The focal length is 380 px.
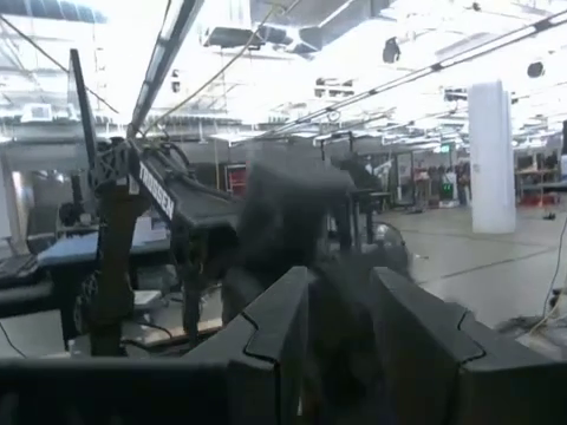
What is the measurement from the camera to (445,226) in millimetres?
5269

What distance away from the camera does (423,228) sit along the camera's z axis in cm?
521.9

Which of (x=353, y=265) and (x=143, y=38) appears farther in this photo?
(x=143, y=38)

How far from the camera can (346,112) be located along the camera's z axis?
17.121 feet

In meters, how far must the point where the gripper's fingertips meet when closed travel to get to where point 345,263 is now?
0.092

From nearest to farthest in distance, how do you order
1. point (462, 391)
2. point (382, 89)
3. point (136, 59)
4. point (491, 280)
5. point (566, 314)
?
1. point (462, 391)
2. point (566, 314)
3. point (491, 280)
4. point (136, 59)
5. point (382, 89)

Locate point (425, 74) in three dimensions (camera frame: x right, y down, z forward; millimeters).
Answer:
(1906, -1840, 5032)

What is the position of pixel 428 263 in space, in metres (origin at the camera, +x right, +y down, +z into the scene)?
(1.616, 0.573, 4.197)

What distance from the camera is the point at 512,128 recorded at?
4796mm

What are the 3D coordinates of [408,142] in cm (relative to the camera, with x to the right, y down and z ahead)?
(175.7, -98.9, 532.1)

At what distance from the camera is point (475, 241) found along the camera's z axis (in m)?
4.907

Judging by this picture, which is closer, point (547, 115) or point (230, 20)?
point (230, 20)

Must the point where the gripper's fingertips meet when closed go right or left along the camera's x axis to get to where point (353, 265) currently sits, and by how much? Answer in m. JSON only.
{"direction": "right", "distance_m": 0.020}

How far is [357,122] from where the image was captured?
524.9 cm

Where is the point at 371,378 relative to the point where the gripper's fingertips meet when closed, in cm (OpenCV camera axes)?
(3.0, 6.8, 9.0)

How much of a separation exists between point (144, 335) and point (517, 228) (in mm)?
5391

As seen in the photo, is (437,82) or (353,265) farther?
(437,82)

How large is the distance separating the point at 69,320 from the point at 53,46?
369.7 cm

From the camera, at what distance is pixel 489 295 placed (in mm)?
3229

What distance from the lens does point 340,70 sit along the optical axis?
5.107 m

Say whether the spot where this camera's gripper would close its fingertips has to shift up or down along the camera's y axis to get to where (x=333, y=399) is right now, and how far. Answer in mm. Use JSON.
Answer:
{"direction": "down", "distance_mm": 78}

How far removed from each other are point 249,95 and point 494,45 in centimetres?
302.6

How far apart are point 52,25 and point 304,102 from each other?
2.860m

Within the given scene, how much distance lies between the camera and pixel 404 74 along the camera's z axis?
198.70 inches

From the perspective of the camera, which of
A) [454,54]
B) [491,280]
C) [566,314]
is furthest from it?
[454,54]

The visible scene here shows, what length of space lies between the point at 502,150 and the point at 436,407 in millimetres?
5408

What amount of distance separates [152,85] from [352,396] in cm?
430.3
